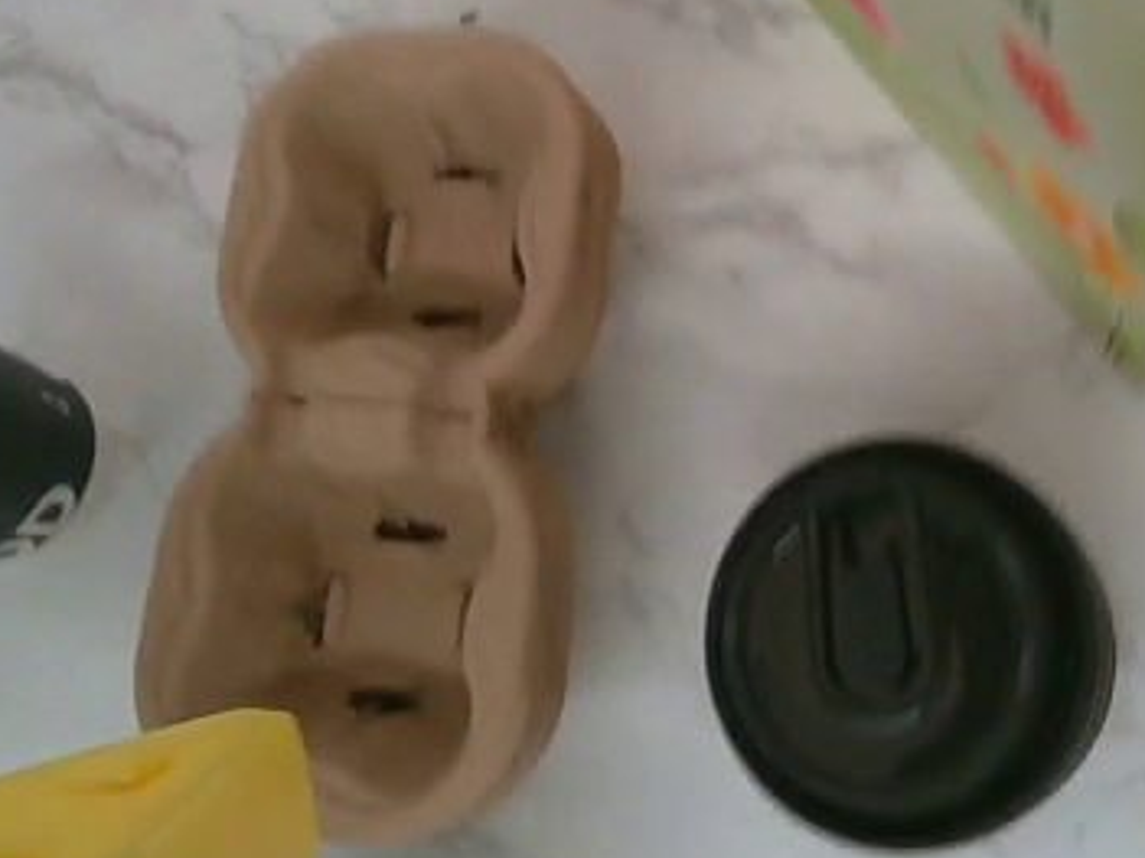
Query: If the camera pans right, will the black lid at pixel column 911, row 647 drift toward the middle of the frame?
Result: Yes.
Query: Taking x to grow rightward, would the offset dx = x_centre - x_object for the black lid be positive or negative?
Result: Negative.
